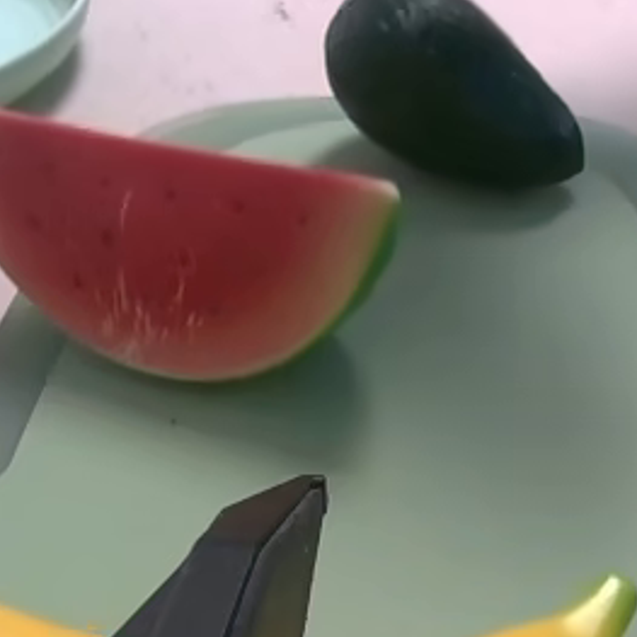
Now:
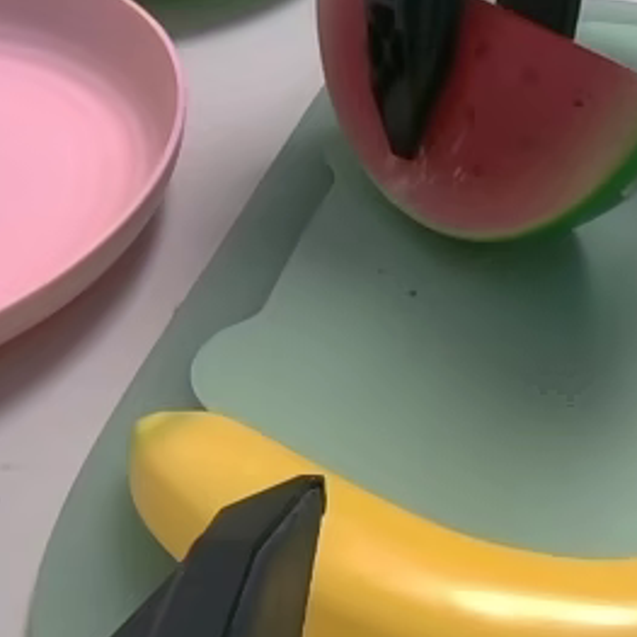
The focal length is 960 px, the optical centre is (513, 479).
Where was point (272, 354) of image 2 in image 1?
[24, 514]
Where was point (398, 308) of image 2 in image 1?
[159, 441]
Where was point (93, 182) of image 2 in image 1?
out of view
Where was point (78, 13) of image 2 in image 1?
out of view
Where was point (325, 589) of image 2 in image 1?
out of view
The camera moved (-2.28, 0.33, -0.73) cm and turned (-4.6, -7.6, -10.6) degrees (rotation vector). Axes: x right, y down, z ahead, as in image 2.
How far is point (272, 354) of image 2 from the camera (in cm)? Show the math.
In image 1: (24, 514)
Lens distortion: small
Without the rotation = (24, 514) rotated by (4.6, 7.6, 10.6) degrees = (182, 363)
Parallax in x = 182 − 272 = -90 px
Pixels from centre = 182 − 513 = -331 px
Depth = (focal length × move right − pixels from centre × move ahead) ÷ parallax = (960 × (-2.28) − (-331) × (-0.73)) ÷ (-90) = (-2188.8 − 241.63) ÷ (-90) = -2430.43 ÷ (-90) = 27.0 cm
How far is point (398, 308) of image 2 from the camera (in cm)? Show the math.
In image 1: (159, 441)
Lens distortion: small
Without the rotation = (159, 441) rotated by (4.6, 7.6, 10.6) degrees = (314, 315)
Parallax in x = 314 − 398 = -84 px
Pixels from centre = 314 − 513 = -199 px
Depth = (focal length × move right − pixels from centre × move ahead) ÷ parallax = (960 × (-2.28) − (-199) × (-0.73)) ÷ (-84) = (-2188.8 − 145.27) ÷ (-84) = -2334.07 ÷ (-84) = 27.8 cm
